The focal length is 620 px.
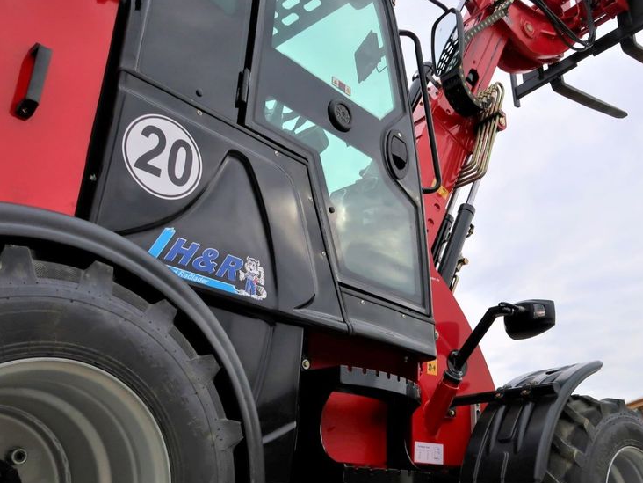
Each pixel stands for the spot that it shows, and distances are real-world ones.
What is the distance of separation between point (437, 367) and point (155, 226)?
6.24ft

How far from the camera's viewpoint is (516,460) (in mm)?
2648

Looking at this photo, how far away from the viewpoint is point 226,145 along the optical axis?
2.06 m

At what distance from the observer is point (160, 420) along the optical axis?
1.45 meters

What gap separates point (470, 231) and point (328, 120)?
5.94 feet

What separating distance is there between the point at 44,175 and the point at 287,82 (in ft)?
3.59

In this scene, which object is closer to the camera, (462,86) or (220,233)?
(220,233)

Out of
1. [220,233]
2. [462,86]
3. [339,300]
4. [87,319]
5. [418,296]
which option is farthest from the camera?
[462,86]

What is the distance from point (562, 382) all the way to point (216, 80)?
2062 millimetres

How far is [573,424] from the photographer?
2.82 meters

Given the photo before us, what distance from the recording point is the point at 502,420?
9.43 ft

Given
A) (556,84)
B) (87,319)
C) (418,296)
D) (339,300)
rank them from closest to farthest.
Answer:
(87,319) → (339,300) → (418,296) → (556,84)

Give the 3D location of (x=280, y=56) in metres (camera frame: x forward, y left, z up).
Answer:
(2.43, 0.16, 0.72)

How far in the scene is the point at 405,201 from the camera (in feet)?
9.47

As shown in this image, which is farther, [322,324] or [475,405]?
[475,405]

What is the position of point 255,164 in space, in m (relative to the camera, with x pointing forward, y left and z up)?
(2.14, 0.23, 0.26)

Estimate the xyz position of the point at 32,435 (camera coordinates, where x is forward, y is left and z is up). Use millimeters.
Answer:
(1462, 671, -449)

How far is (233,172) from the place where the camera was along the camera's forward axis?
206cm

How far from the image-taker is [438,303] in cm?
340

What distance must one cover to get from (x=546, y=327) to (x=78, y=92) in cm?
223

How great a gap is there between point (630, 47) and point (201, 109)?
154 inches

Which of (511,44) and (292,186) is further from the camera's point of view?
(511,44)

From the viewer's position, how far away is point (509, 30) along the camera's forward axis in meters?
4.64
